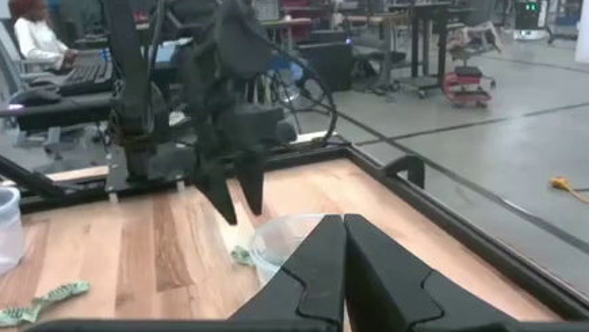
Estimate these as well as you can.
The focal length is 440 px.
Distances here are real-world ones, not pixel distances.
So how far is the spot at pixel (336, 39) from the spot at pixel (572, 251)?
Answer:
11.2 ft
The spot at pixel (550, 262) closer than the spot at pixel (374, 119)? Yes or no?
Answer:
Yes
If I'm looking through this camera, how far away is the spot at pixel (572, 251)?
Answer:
6.6 ft
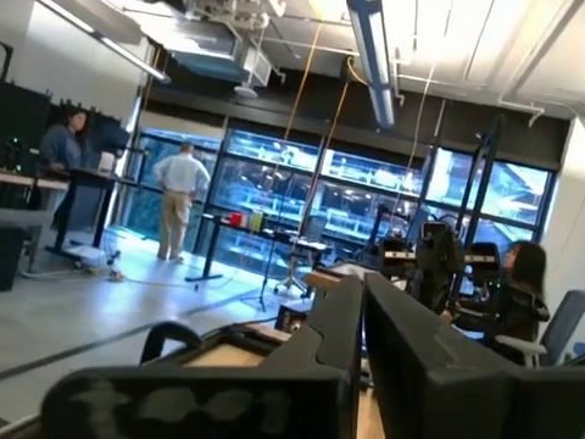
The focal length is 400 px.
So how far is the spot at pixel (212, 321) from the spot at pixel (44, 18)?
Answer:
11.4 ft
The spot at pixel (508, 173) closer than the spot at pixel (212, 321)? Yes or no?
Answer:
No
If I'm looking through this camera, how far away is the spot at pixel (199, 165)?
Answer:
15.3 ft
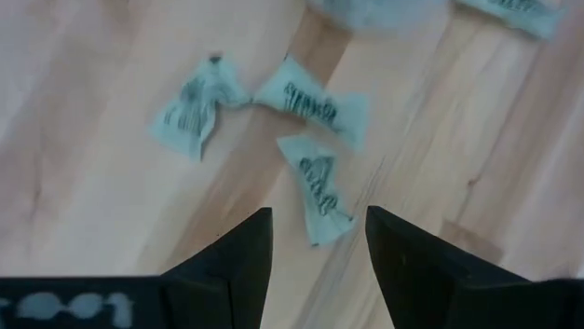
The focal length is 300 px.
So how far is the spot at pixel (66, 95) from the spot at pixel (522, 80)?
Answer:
0.8 ft
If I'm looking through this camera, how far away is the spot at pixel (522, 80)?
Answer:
0.5 ft
